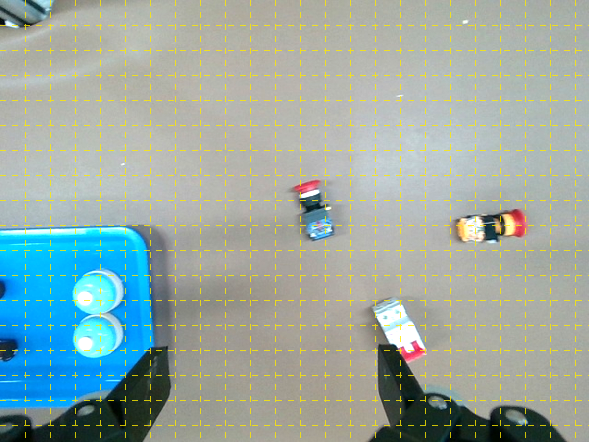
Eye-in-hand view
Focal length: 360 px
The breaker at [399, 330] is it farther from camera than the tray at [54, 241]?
no
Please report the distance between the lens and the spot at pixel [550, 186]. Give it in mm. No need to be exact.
484 mm
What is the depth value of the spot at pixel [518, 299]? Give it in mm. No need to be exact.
500 mm
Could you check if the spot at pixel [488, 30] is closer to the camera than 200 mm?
no
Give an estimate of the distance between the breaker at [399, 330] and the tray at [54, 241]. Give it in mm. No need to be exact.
509 mm
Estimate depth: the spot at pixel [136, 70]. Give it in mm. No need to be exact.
502 mm
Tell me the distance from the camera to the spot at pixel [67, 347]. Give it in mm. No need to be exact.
544 mm
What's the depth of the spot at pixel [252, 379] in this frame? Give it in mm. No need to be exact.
533 mm
